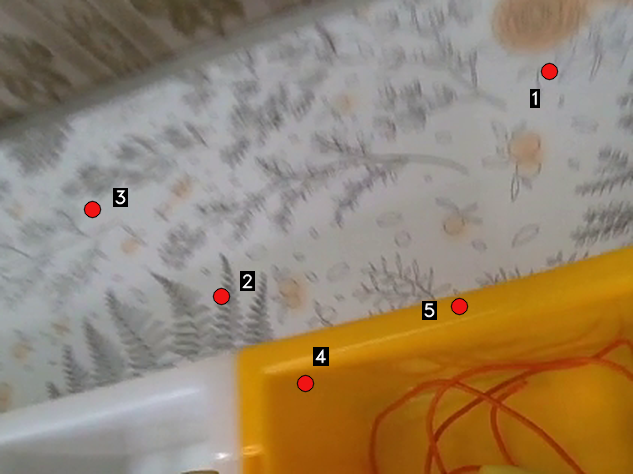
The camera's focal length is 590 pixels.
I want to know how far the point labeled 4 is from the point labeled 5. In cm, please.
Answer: 5.1 cm
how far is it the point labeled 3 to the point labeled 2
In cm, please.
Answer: 11.5 cm
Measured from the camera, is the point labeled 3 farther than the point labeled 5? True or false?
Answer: True
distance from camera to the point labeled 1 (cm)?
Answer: 24.7 cm
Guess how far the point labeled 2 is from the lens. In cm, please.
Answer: 28.2 cm
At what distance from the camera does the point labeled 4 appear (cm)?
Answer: 17.0 cm
